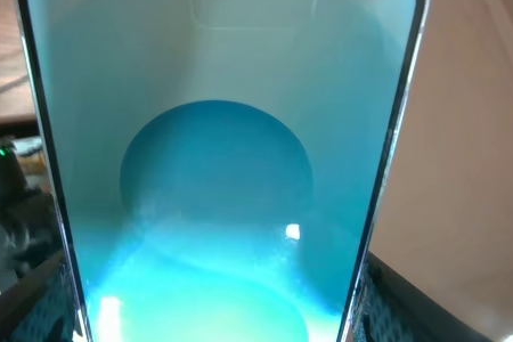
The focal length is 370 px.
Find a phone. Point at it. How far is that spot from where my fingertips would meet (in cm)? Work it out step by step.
Where the fingertips would meet: at (214, 268), depth ~ 9.5 cm
Phone: at (221, 56), depth ~ 6.8 cm
Ahead = object depth - fingertip depth = 6.8 - 9.5 = -2.7 cm
Right of the fingertips ~ 0.2 cm
Down from the fingertips ~ -4.9 cm
Distance = sqrt(ahead**2 + right**2 + down**2) = sqrt((-2.7)**2 + 0.2**2 + (-4.9)**2) = 5.6 cm
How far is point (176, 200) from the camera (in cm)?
7.9
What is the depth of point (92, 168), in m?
0.076
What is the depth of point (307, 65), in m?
0.068
